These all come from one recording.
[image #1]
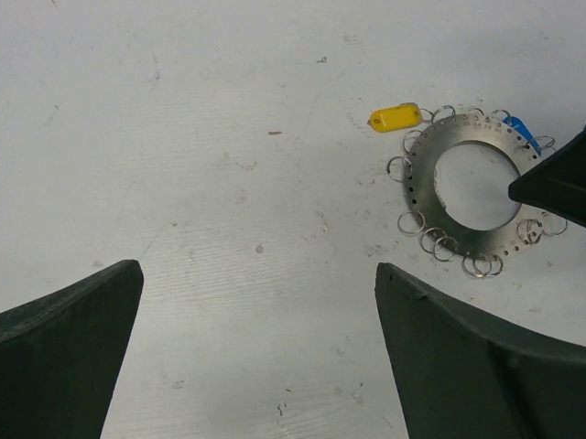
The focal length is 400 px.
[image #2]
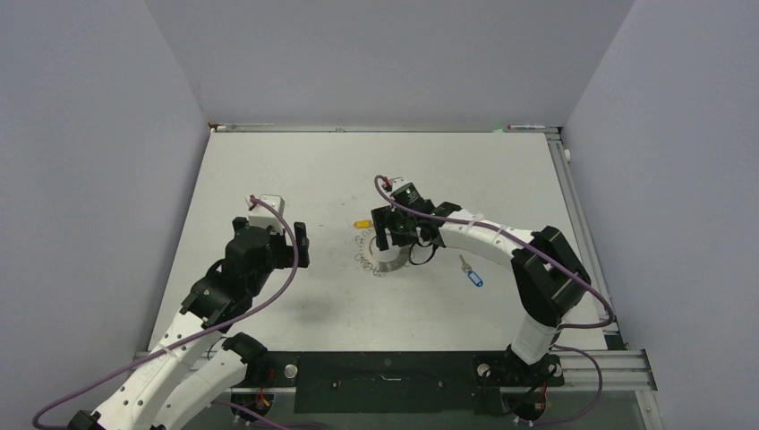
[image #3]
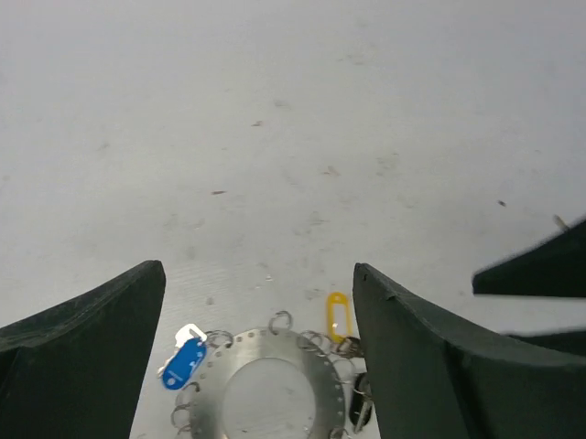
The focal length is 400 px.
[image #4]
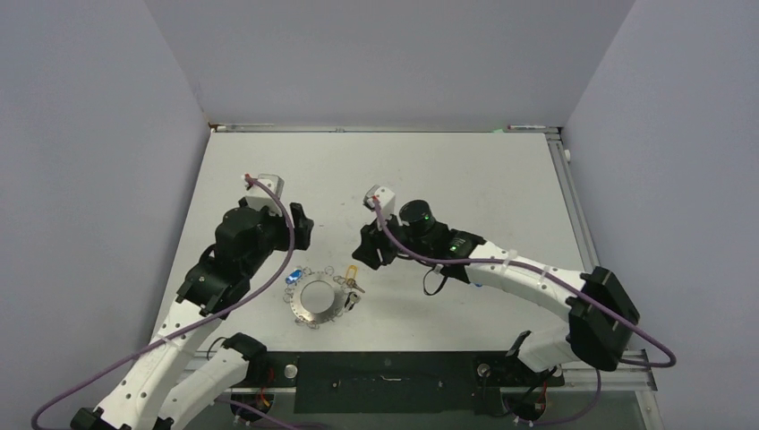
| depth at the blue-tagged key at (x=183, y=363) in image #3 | 13.6in. |
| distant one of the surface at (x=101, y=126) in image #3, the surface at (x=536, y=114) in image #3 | The surface at (x=536, y=114) in image #3. |
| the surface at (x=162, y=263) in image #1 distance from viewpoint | 12.9in. |
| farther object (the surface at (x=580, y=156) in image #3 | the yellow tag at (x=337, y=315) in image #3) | The surface at (x=580, y=156) in image #3. |
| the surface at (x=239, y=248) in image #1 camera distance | 13.3in. |
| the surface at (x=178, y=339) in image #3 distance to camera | 13.8in. |
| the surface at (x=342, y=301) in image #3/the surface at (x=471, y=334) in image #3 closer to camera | The surface at (x=471, y=334) in image #3. |
